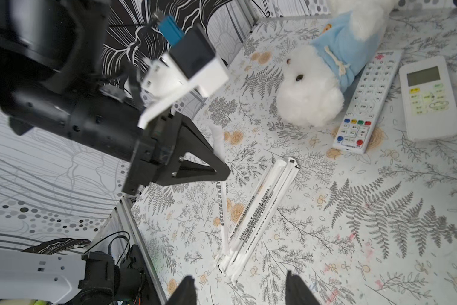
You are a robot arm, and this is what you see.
lateral correction for the long white remote at (380, 71): Right.
left-right and up-down from the gripper's centerline to the white plush toy: Right by 127 millimetres and up by 83 millimetres.
the long white remote at (380, 71) ahead of fingertips along the tool axis: 312 millimetres.
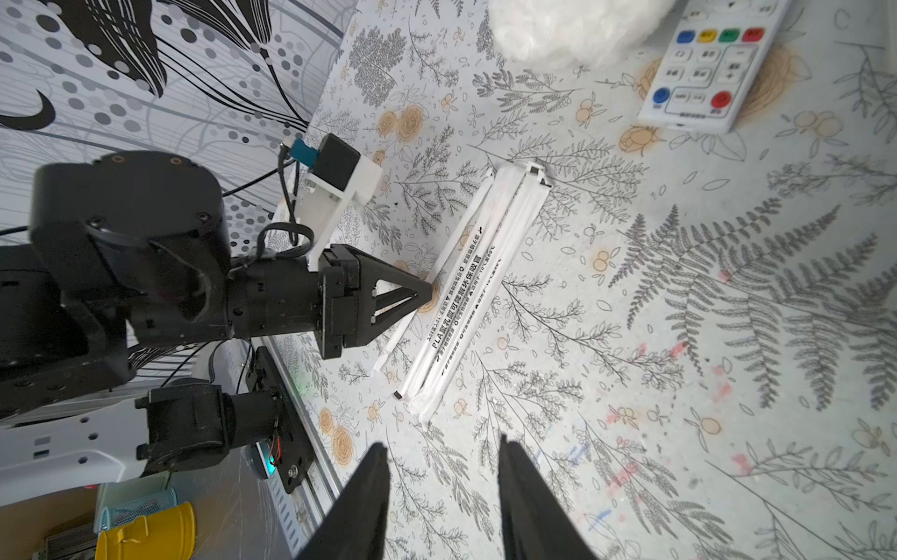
lateral correction for the white plush toy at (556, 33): Right.
left-right and up-down from the gripper's centerline to the long white remote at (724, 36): Right by 156 millimetres and up by 124 millimetres.
the white plush toy ahead of fingertips along the tool axis: 174 millimetres.
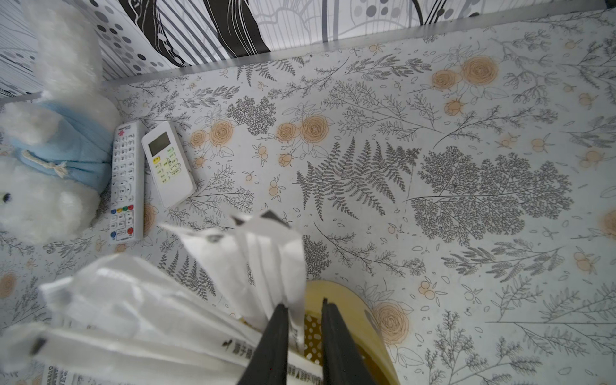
lateral correction for the long white remote at (127, 165): Left.
the white plush toy ahead of fingertips along the tool axis: 195 millimetres.
